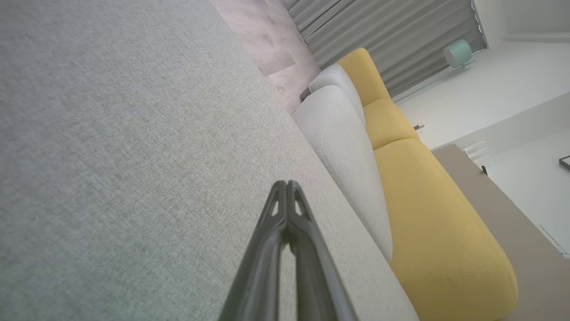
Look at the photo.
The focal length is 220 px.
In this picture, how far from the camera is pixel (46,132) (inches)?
The distance between the lens and pixel (46,132) is 3.9 inches.
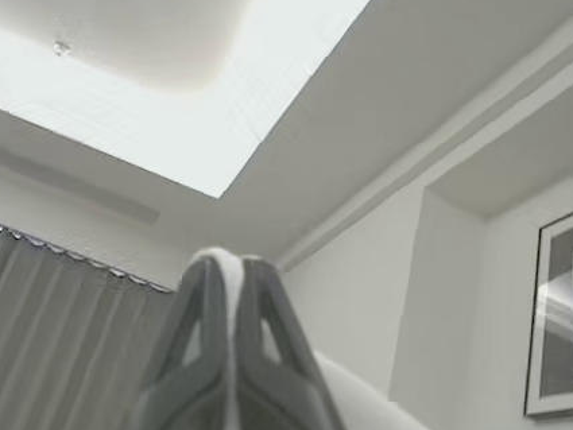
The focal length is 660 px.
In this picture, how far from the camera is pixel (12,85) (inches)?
The distance between the lens and pixel (12,85) is 120.2 inches.
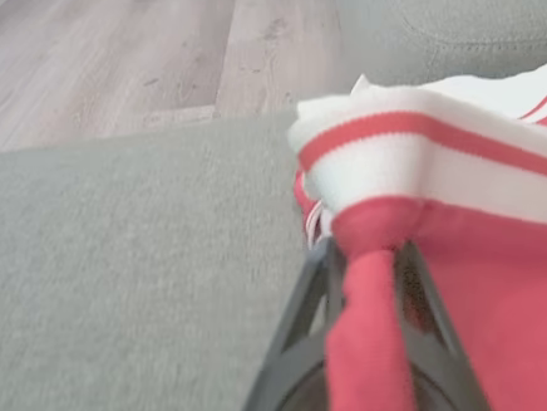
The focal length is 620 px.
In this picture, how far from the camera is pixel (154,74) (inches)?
The distance between the lens and pixel (154,74) is 53.4 inches.
